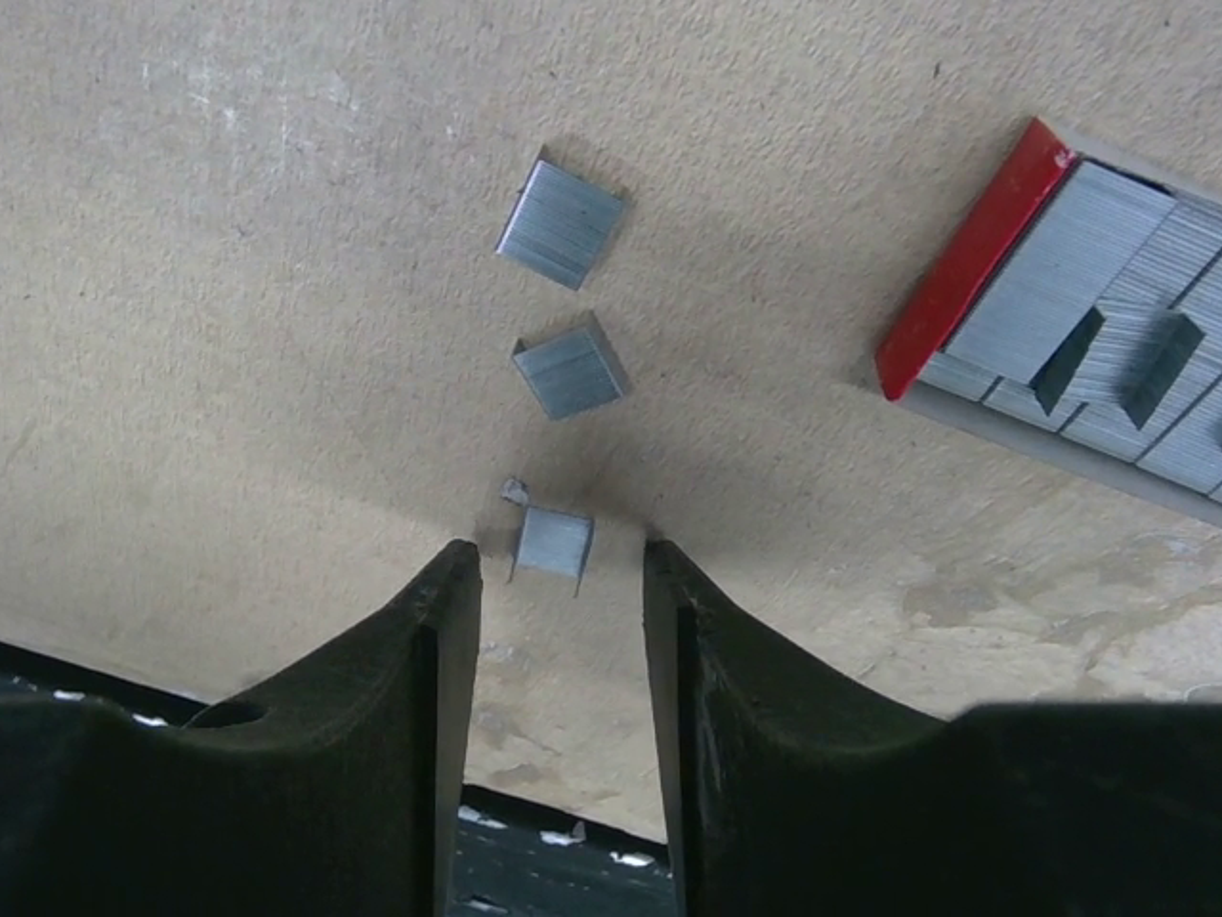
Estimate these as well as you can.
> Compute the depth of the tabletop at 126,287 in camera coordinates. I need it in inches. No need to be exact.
~5 in
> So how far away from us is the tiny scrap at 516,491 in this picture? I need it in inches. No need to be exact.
~6 in
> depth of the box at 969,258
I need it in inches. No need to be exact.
~4 in
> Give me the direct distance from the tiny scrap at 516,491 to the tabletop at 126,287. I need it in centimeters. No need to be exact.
~7 cm
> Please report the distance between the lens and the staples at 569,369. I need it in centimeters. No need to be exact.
~12 cm
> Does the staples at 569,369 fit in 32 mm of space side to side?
yes
